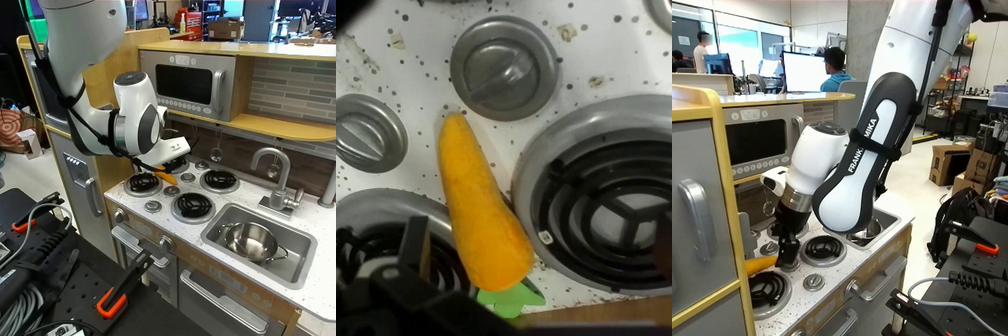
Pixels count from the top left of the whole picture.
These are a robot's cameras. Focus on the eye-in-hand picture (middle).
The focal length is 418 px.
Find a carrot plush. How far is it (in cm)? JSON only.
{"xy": [482, 215], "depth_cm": 23.5}
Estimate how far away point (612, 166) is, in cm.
21.5
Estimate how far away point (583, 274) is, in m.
0.26
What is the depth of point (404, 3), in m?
0.20
